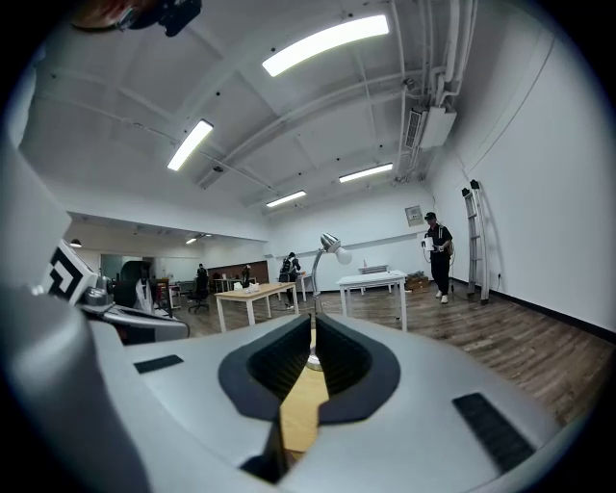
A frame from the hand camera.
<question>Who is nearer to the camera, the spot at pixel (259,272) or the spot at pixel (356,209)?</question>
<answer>spot at pixel (356,209)</answer>
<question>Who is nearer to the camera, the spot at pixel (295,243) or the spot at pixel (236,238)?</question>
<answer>spot at pixel (236,238)</answer>
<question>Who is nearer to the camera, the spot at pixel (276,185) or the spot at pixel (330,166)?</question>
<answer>spot at pixel (330,166)</answer>
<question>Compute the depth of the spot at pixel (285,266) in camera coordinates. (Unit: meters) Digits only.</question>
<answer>4.13</answer>
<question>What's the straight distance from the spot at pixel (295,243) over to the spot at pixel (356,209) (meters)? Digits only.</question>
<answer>2.47</answer>
